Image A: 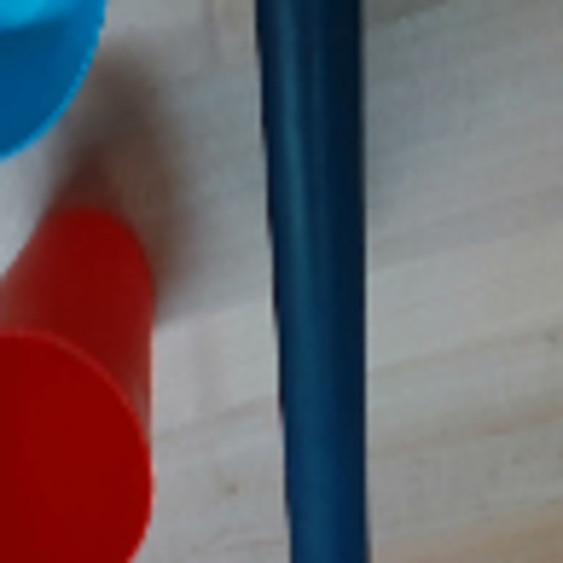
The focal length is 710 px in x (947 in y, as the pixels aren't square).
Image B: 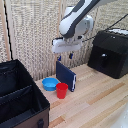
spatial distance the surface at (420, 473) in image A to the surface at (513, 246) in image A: 0.085 m.
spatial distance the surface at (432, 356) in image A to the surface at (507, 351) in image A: 0.030 m.
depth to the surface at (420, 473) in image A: 0.313 m.
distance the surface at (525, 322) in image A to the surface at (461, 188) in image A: 0.052 m.
